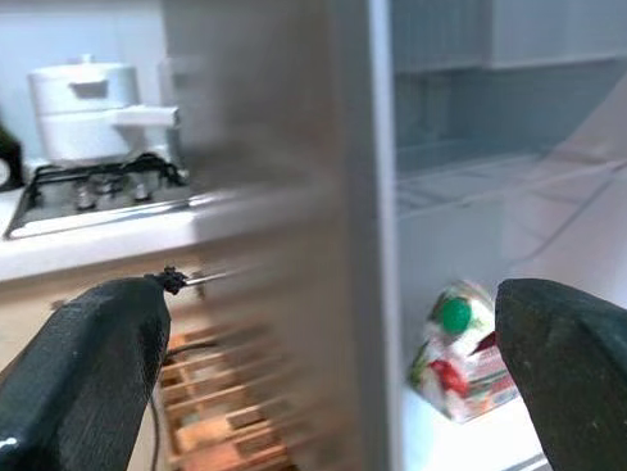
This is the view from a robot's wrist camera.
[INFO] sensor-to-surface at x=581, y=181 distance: 56.2 centimeters
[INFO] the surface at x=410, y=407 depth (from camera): 45.7 centimeters
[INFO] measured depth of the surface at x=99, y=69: 85.2 centimeters
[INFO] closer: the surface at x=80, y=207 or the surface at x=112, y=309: the surface at x=112, y=309
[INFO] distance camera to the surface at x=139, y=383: 8.5 centimeters
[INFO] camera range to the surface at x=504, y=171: 55.0 centimeters
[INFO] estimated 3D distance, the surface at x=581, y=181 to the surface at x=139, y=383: 57.7 centimeters
